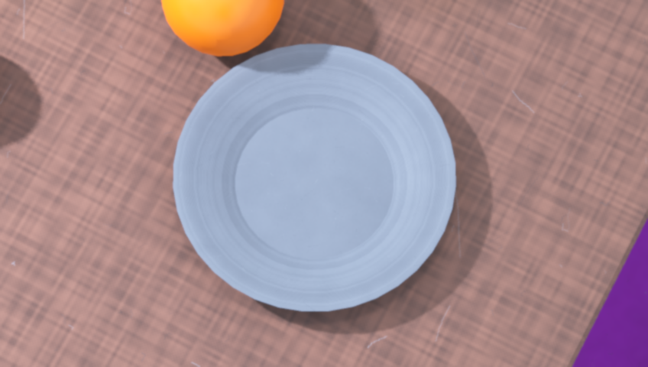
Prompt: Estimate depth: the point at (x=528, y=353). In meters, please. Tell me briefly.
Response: Maybe 1.48 m.

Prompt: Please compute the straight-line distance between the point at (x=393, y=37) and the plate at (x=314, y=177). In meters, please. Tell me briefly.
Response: 0.11 m

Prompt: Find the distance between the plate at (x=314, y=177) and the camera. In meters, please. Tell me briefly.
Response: Estimated at 1.51 m.

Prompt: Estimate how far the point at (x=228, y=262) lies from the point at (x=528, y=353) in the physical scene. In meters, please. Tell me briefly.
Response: About 0.19 m apart.

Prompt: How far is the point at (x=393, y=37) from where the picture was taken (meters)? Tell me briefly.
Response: Somewhere near 1.55 m.

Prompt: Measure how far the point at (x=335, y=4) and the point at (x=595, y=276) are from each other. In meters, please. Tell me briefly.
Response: About 0.24 m, straight-line.

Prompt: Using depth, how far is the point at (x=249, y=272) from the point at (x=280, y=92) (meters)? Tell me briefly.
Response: Roughly 0.12 m.

